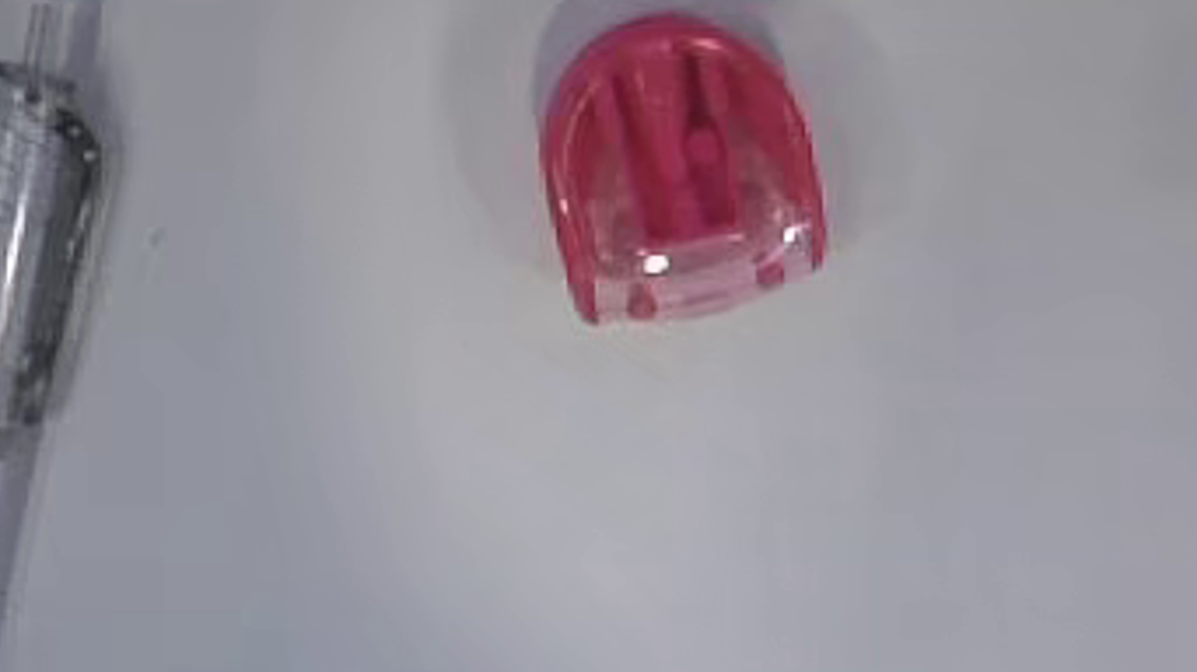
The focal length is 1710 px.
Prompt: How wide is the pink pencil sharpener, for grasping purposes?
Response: 3.5 cm

